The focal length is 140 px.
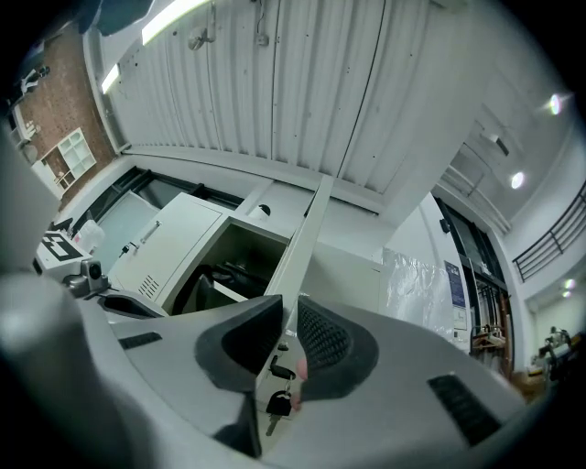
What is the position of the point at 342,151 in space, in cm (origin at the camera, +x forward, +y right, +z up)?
(110.5, 47.7, 71.3)

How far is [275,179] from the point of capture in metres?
1.393

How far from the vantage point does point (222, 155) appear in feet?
4.861

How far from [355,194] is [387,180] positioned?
36.2 cm

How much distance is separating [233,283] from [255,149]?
1462mm

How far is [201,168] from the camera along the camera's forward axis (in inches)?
58.66

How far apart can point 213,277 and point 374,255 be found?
0.610 m

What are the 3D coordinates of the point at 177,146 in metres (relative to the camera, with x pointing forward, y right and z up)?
(1.672, -1.833, 1.378)

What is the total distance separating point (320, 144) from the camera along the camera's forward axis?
3.710ft

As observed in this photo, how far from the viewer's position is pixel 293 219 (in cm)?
111.0

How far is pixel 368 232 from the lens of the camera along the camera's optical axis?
1.101m

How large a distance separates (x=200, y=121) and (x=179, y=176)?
3.245 ft

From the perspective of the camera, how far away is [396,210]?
104.3cm

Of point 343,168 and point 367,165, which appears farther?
point 343,168

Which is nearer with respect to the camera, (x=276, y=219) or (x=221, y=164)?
(x=276, y=219)

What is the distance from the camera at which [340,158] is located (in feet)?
3.827

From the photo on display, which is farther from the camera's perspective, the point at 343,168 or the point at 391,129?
the point at 343,168
